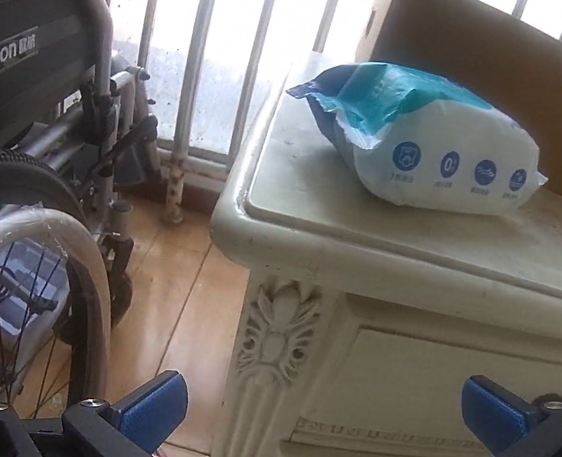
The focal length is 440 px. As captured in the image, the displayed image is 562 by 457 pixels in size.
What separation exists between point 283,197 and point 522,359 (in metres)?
0.161

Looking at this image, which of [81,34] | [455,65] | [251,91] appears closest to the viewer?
[455,65]

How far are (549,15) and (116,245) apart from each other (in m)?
0.886

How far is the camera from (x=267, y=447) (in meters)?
0.307

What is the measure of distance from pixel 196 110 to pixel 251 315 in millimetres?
761

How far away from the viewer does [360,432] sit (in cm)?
27.3

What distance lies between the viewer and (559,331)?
19.0cm

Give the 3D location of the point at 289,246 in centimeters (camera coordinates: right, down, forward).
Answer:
(0.3, 0.7, 17.7)

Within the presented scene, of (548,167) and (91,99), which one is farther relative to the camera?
(91,99)

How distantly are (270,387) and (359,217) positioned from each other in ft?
0.437

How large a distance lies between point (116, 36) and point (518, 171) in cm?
84.9

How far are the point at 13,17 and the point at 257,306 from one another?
0.853 feet

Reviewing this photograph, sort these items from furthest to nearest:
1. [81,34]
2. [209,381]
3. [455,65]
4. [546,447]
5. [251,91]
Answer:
[251,91], [209,381], [81,34], [455,65], [546,447]

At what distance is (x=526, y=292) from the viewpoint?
185mm

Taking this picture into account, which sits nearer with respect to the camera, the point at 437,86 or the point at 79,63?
the point at 437,86

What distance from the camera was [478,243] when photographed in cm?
20.2

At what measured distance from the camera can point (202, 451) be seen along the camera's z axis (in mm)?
603

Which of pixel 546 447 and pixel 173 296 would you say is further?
pixel 173 296

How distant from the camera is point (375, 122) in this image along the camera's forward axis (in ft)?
0.611

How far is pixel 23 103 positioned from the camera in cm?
29.6

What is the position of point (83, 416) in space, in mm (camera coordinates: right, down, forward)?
(-45, 40, 85)

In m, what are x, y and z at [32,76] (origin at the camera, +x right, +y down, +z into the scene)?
(-0.196, -0.122, 0.296)

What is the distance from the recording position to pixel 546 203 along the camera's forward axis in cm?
28.0
